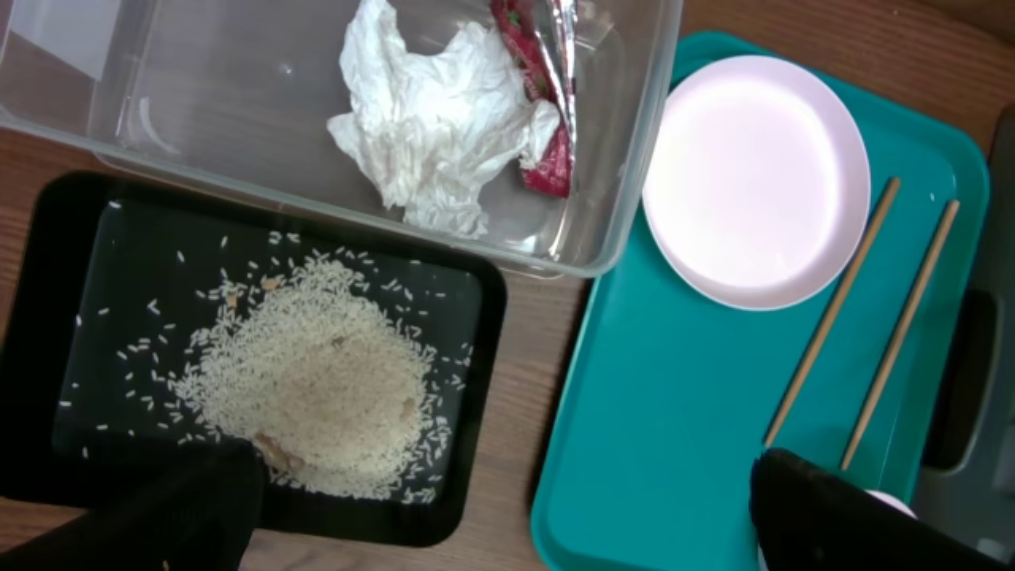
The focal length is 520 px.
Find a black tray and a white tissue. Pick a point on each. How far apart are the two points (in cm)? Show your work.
Black tray: at (75, 276), depth ≈ 31.5 cm
White tissue: at (441, 121), depth ≈ 32.7 cm
Gap in the image plane ≈ 24.6 cm
Depth gap = 32.7 − 31.5 = 1.2 cm
Straight-line distance = √(gap in the image plane² + depth gap²) = √(24.6² + 1.2²) = 24.6 cm
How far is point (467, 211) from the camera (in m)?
0.339
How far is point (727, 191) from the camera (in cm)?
39.2
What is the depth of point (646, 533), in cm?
38.7
